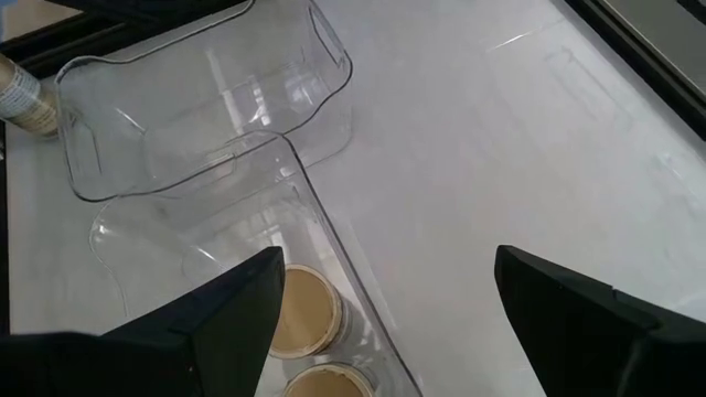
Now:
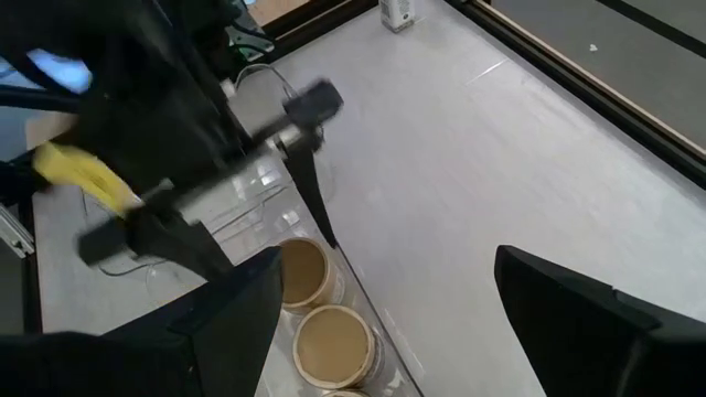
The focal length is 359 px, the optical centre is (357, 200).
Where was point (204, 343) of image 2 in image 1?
on the gripper
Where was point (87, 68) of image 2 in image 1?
moved
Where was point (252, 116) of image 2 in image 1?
[265, 41]
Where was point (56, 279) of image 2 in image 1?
[27, 193]
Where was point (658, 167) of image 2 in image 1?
out of view
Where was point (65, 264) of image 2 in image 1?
[38, 177]
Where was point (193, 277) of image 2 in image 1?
[181, 213]
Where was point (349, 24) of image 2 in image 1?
out of view
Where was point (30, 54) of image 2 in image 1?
moved
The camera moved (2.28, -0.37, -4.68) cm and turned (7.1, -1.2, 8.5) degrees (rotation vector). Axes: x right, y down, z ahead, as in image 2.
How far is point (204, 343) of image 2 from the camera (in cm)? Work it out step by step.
Match in image 1: it moves with the camera, so can't triangulate
Estimated depth ≈ 6.2 cm
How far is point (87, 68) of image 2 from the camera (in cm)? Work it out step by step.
Match in image 1: it moved, so can't triangulate
Estimated depth ≈ 16.3 cm
